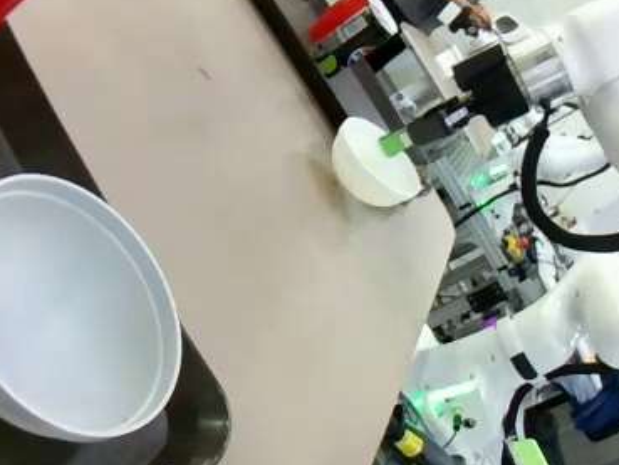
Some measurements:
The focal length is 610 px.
Give me the depth of the spot at column 210, row 415. Use meters. Just the number.
0.309
From where this photo was taken, how far away is the spot at column 356, row 390? Use meters. Just the number.
0.496
Between the spot at column 250, row 366 and the spot at column 604, row 269, which is at greater depth?
spot at column 604, row 269
Compute the depth of the spot at column 56, row 22 in camera coordinates. Use meters. Just the number.
0.388
I want to know how far the spot at column 104, row 182 is from the spot at column 356, row 390. Use meters. Just the number.
0.269
please estimate depth for the spot at column 259, row 42
Use meters. Just the number.
0.720
Is the gap between the camera and the spot at column 104, row 182 smaller than 0.21 m?
no
